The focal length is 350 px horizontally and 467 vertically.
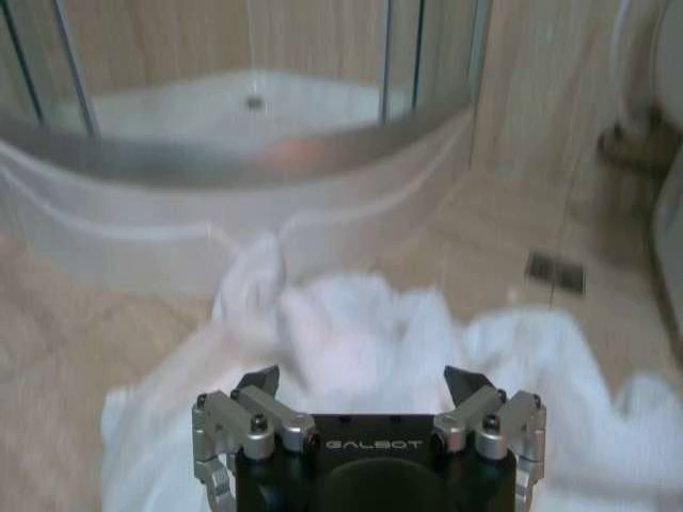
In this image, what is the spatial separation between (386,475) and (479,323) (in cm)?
29.8

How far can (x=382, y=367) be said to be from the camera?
343mm

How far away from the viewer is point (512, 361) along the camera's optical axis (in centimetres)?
34.7

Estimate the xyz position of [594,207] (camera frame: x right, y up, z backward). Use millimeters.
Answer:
(607, 99, -834)

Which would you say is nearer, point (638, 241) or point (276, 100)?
point (638, 241)

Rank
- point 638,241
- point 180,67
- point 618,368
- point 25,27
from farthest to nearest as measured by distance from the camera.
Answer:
point 180,67, point 638,241, point 25,27, point 618,368

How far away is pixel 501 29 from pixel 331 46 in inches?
19.97

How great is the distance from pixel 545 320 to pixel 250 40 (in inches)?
50.20

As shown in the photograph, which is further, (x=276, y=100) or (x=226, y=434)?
(x=276, y=100)

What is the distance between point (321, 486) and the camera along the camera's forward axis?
0.11 meters

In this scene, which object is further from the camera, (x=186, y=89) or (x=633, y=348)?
(x=186, y=89)

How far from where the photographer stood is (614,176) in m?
0.82

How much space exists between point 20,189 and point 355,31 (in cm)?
86.7

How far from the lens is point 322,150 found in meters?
0.56

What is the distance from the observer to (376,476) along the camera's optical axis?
111mm

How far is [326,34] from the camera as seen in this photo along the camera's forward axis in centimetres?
111.0

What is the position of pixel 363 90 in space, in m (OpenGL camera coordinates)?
(0.058, 0.404, -1.085)

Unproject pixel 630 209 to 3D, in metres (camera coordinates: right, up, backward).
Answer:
(0.677, 0.093, -0.815)

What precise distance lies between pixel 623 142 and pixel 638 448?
72.1 centimetres

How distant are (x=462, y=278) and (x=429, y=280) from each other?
6.1cm

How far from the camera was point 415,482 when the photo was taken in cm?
11.1

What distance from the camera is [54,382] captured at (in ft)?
1.55

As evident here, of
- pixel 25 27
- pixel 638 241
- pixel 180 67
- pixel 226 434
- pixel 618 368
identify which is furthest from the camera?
pixel 180 67
